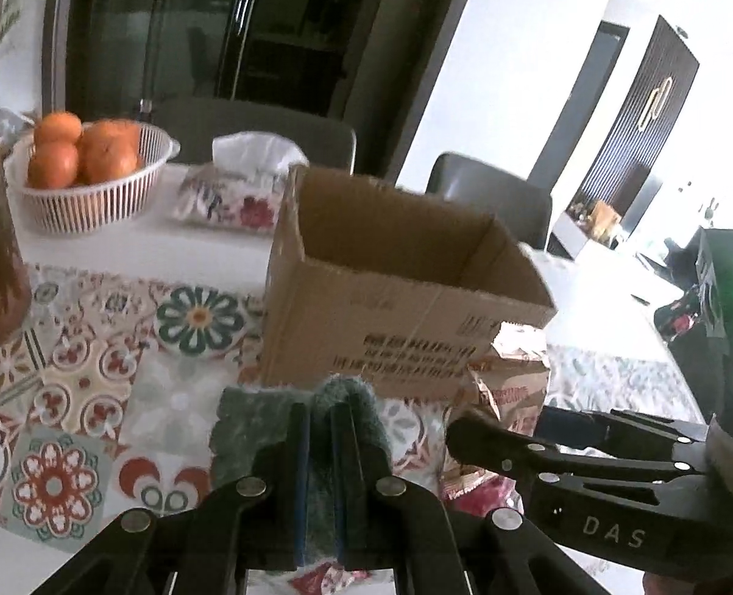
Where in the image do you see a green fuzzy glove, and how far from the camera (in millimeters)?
[250, 429], 129 millimeters

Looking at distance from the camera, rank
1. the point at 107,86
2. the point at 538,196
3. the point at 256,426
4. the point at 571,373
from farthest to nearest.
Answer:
the point at 107,86
the point at 538,196
the point at 571,373
the point at 256,426

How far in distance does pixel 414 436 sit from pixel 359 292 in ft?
0.557

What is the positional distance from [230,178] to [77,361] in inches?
11.86

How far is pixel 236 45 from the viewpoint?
1.125m

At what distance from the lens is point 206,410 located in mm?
287

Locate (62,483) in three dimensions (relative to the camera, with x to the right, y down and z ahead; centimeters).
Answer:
(-22.7, 14.0, 18.7)

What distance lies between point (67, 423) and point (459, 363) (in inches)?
13.81

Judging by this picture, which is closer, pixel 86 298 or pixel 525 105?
pixel 86 298

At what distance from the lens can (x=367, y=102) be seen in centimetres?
150.0

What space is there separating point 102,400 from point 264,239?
29.7cm

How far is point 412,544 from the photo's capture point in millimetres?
59

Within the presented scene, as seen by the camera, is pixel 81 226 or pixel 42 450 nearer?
pixel 42 450

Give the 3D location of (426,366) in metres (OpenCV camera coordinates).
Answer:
(0.055, 0.061, 0.331)

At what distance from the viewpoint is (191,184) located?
17.65 inches

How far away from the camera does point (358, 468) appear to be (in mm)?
87

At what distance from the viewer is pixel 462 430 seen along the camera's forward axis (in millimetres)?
155

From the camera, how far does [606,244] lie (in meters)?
2.484
